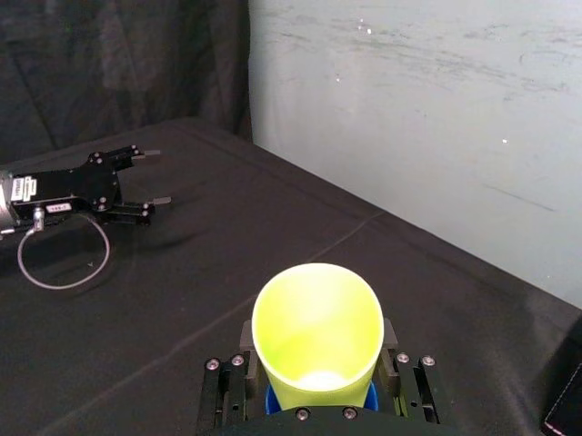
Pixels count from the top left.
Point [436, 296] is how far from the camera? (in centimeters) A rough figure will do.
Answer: about 38 centimeters
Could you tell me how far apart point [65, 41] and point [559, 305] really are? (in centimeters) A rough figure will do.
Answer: about 85 centimeters
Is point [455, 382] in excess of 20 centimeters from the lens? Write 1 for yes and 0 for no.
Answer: 1
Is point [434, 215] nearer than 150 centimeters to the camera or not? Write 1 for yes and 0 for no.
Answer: 1
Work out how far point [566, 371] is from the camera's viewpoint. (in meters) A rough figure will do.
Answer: about 0.31 meters
